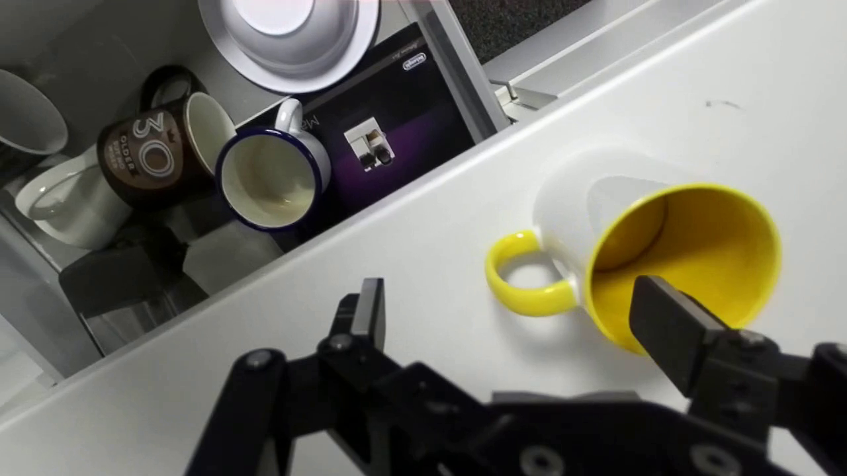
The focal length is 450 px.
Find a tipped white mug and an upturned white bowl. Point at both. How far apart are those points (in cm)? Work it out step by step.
Tipped white mug: pixel (73, 205), depth: about 41.9 cm
Upturned white bowl: pixel (284, 39), depth: about 39.2 cm
Offset in the image plane: about 24.8 cm
Depth offset = 41.9 - 39.2 = 2.7 cm
Distance = sqrt(offset in the image plane^2 + depth offset^2) = sqrt(24.8^2 + 2.7^2) = 24.9 cm
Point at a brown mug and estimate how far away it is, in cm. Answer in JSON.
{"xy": [152, 152], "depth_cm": 38.1}
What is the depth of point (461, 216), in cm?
28.5
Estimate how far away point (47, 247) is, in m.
0.508
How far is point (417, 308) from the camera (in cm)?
30.7
